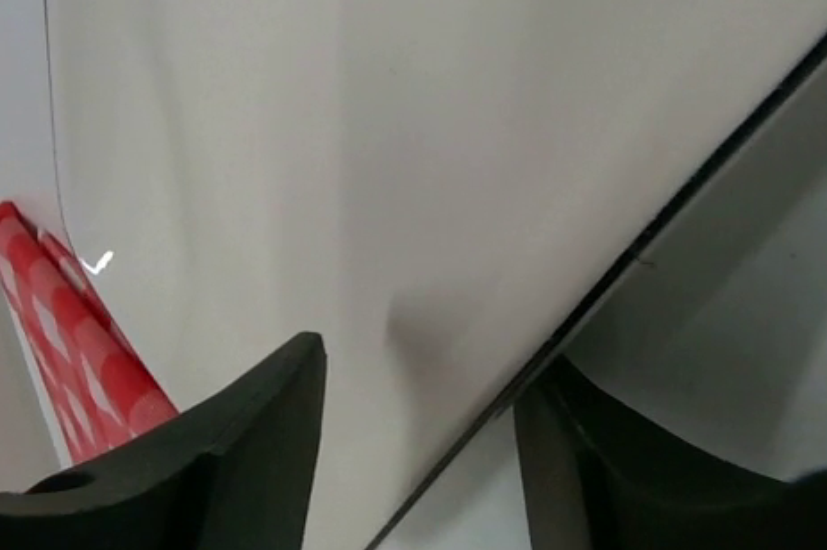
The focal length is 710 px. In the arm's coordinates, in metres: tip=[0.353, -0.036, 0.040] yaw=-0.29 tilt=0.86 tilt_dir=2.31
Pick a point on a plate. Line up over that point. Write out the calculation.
Plate: at (404, 86)
Where the gripper would land: (474, 311)
Error right in the image ≈ -0.020 m
Error up in the image ≈ 0.048 m
Image right, in the arm's axes = (cos(yaw), sin(yaw)) = (cos(-0.29), sin(-0.29)) = (0.958, -0.286)
Image up, in the arm's axes = (-sin(yaw), cos(yaw)) = (0.286, 0.958)
Move = error right · image right + error up · image up = -0.020 · (0.958, -0.286) + 0.048 · (0.286, 0.958) = (-0.005, 0.052) m
New position = tip + move = (0.353, -0.036) + (-0.005, 0.052) = (0.348, 0.016) m
Distance to move = √((-0.005)² + 0.052²) = 0.052 m
Lined up before moving (within 0.02 m)? 0.052 ≥ 0.02, so no
